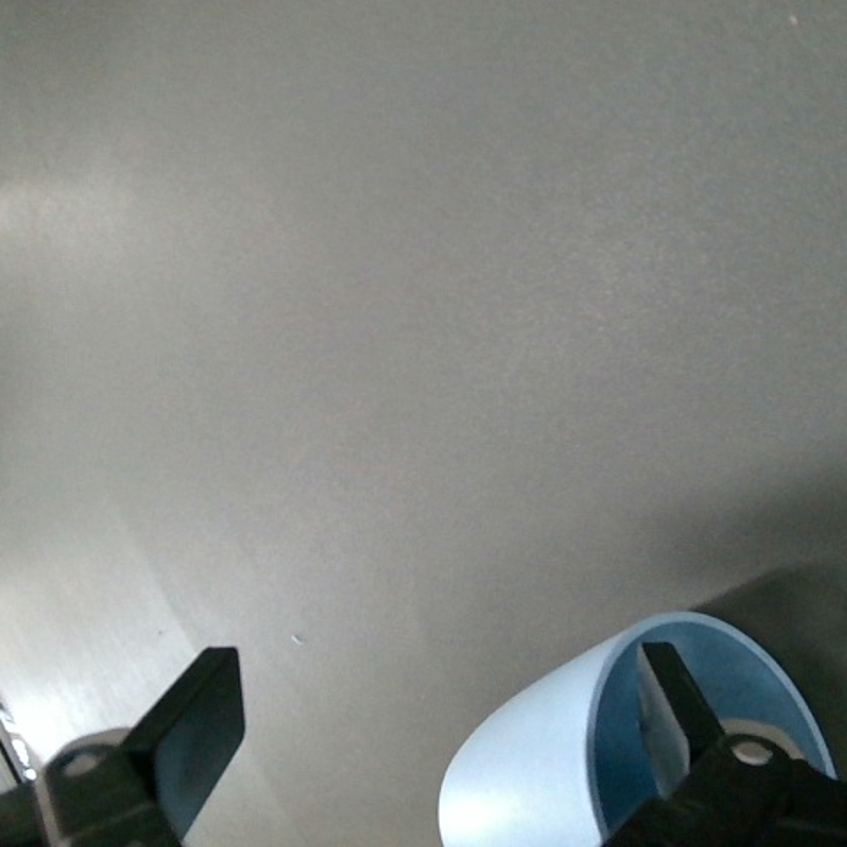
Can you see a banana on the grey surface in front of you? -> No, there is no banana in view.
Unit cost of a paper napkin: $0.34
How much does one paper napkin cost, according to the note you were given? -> One paper napkin costs $0.34.
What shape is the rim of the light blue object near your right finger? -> Round
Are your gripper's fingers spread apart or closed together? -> Spread apart
which way to nudge the arm for the cup @ (x=533, y=768), left or right -> right
